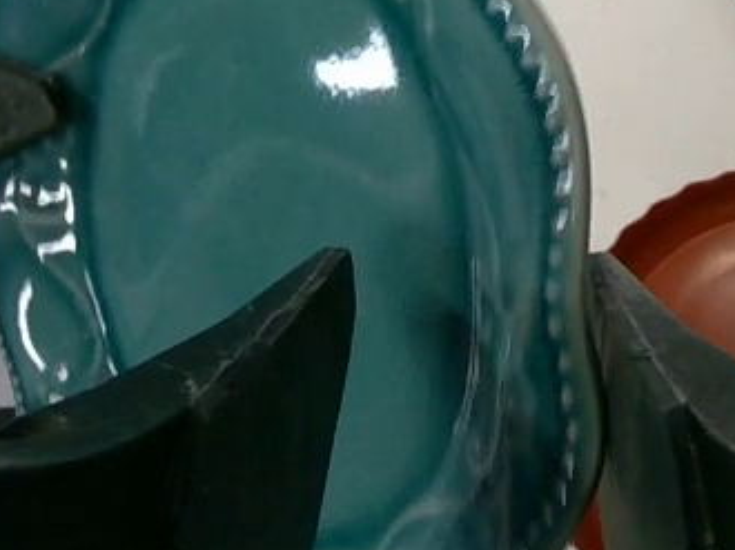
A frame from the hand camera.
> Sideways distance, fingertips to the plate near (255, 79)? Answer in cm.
left 4.6
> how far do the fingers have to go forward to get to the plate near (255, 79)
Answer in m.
0.051
